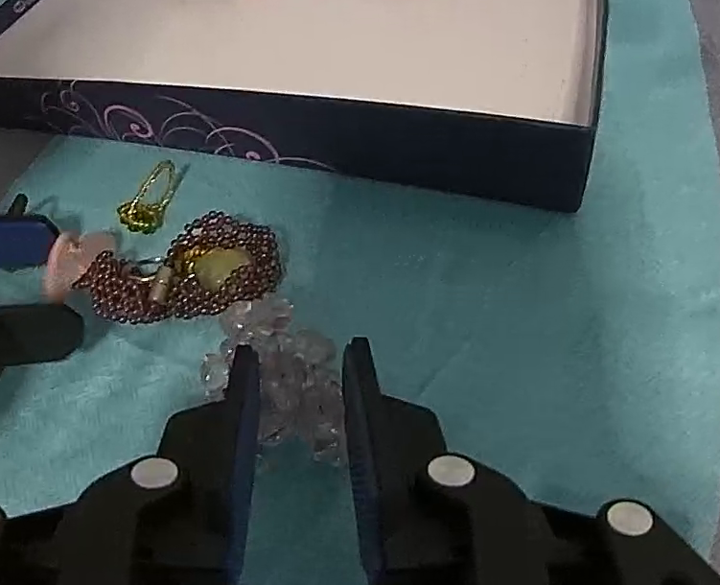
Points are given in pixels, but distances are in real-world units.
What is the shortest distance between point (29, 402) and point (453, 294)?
0.122 m

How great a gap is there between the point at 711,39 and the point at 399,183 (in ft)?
0.497

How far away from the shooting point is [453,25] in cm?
21.6

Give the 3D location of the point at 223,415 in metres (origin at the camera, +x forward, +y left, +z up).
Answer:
(0.096, 0.022, -0.021)

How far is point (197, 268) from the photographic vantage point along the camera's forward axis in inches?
6.08

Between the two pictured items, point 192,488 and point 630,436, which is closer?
point 192,488

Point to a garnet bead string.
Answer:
[218,274]

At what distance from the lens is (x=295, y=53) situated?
0.221m

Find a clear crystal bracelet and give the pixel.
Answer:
(293, 388)

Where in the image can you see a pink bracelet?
(67,259)

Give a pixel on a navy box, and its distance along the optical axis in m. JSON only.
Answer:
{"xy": [293, 128], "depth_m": 0.168}

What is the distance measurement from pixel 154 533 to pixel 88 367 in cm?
9.5

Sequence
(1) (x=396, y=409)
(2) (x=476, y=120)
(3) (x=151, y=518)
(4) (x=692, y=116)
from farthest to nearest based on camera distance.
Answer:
(4) (x=692, y=116) > (2) (x=476, y=120) > (1) (x=396, y=409) > (3) (x=151, y=518)

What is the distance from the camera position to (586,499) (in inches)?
4.56

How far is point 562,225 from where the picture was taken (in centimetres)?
15.7

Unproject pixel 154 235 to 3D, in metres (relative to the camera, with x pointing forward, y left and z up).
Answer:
(0.177, 0.065, 0.017)

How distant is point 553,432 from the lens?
12.6 centimetres

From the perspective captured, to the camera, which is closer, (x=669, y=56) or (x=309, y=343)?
(x=309, y=343)

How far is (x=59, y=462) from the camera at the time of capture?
137 millimetres

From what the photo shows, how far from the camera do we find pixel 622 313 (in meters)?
0.140

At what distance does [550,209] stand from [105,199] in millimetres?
147
